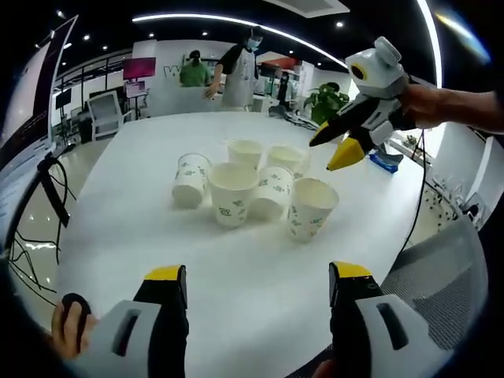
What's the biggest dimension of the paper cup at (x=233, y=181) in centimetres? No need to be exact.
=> 10
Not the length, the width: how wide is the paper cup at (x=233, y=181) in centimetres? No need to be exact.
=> 6
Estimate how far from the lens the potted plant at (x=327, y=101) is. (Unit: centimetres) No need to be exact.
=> 69
